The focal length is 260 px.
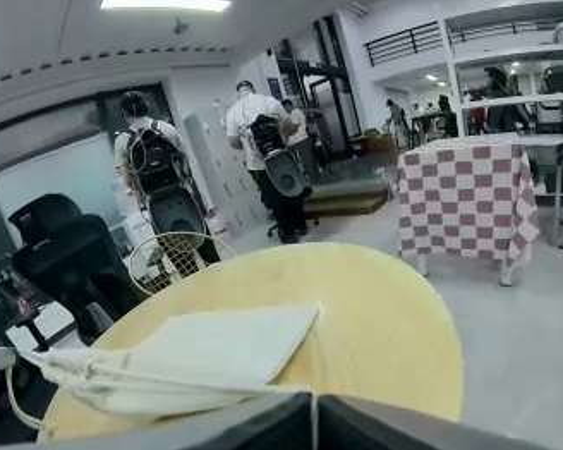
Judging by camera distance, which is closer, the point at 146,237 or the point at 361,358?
the point at 361,358

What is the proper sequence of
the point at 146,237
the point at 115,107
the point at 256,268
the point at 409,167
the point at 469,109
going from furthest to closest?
the point at 115,107
the point at 146,237
the point at 469,109
the point at 409,167
the point at 256,268

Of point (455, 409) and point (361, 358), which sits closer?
point (455, 409)

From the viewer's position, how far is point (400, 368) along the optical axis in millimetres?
205

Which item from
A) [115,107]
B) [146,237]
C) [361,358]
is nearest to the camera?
[361,358]

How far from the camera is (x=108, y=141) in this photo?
11.228 feet

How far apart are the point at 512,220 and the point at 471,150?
0.41m

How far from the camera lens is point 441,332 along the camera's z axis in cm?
22.4

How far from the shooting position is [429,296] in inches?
11.13

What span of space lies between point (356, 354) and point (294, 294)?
0.540ft

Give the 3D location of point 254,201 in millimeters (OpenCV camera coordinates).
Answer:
(-431, -379, 4247)

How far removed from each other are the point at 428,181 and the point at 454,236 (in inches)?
13.65

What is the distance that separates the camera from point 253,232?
3847 millimetres

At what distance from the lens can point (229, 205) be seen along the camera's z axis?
391.3 centimetres

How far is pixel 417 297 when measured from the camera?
0.29 meters

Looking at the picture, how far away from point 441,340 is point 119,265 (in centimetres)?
127.5

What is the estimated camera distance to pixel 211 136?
146.57 inches

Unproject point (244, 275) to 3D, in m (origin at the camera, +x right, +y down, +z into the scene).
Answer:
(-0.075, 0.101, 0.516)

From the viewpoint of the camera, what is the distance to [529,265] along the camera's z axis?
1211 millimetres

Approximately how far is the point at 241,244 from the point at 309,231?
96.4cm

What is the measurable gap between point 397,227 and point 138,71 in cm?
400.6

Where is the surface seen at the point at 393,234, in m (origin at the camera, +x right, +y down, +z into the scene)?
(1.063, 0.072, 2.325)

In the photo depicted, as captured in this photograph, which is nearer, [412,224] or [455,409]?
[455,409]
